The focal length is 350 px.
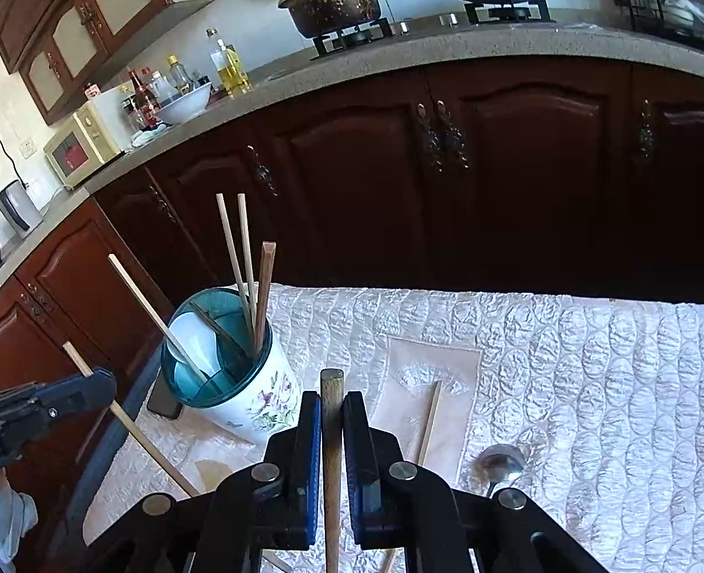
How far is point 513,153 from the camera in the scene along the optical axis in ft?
1.95

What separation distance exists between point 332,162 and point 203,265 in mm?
635

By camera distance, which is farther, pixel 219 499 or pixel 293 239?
pixel 293 239

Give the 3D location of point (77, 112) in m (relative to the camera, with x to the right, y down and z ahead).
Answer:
(-1.073, -0.738, 0.960)

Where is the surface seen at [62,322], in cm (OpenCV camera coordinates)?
(-101.1, 10.4, 92.1)

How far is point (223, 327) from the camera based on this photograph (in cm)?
35.9

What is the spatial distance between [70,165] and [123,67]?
0.53 metres

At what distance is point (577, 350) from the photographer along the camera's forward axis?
0.28 m

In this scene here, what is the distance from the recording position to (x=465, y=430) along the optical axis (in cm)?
29.9

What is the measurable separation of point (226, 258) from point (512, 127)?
888 mm

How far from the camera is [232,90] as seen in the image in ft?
3.28

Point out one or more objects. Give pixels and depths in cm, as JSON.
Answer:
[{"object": "worktop", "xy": [606, 394], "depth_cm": 25.6}]

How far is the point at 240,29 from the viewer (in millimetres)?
1013

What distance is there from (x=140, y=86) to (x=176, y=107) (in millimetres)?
472

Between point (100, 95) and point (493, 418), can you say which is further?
point (100, 95)

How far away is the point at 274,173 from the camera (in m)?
0.80

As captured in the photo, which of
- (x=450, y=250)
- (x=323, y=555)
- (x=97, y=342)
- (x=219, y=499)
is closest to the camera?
(x=219, y=499)

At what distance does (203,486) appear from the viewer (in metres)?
0.32
